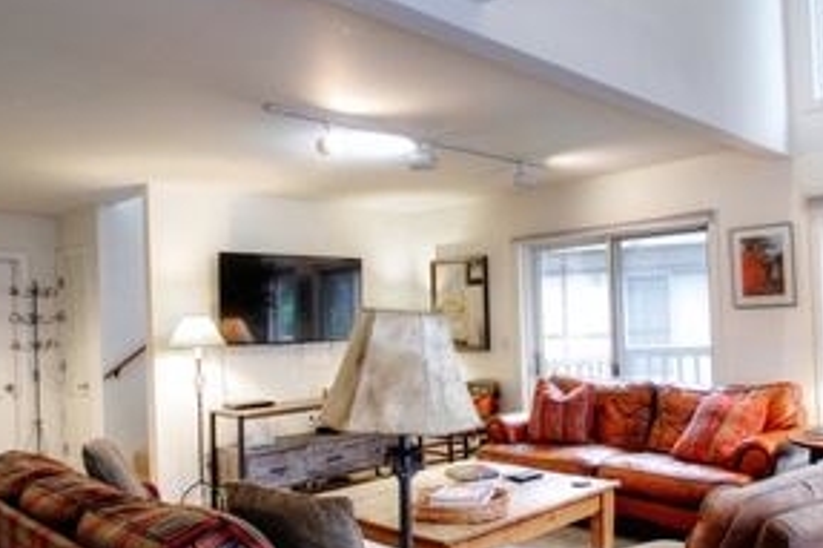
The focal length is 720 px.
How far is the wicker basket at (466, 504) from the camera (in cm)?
297.2
